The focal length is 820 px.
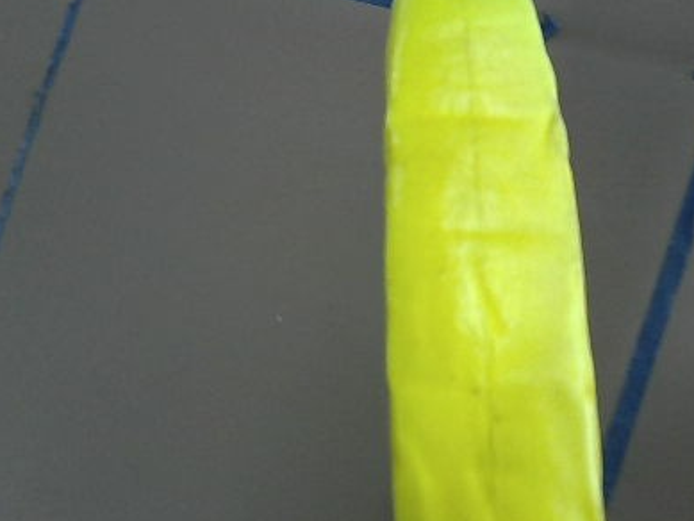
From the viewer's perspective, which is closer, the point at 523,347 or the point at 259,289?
the point at 523,347

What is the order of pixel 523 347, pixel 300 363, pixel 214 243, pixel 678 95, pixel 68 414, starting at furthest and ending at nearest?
pixel 68 414
pixel 214 243
pixel 300 363
pixel 678 95
pixel 523 347

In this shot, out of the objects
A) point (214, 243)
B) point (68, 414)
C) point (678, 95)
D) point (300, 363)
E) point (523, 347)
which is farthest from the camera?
point (68, 414)

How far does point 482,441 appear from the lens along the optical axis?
0.130 m

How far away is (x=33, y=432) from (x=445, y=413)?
44.5cm

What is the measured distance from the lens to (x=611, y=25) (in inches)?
14.91

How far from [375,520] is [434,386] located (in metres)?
0.303

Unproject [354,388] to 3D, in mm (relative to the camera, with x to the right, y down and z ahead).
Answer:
(4, 65, 427)

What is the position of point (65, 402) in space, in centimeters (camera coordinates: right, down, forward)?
(-16.5, 8.3, 51.2)

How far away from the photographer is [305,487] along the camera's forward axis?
436 mm

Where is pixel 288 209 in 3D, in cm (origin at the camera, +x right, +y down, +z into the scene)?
(-3.2, -2.8, 45.2)

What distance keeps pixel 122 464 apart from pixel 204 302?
10.4 centimetres

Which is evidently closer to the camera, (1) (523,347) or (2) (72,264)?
(1) (523,347)

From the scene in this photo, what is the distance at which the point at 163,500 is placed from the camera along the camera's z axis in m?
0.475

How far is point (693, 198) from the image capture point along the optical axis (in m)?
0.357

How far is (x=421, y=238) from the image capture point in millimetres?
142

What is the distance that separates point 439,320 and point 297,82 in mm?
340

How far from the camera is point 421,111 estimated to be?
5.81 inches

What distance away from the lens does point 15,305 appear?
536 millimetres

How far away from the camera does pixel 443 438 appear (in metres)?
0.132

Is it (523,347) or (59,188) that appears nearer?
(523,347)

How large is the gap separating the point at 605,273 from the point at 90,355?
0.304 meters

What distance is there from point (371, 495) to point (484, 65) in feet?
1.022
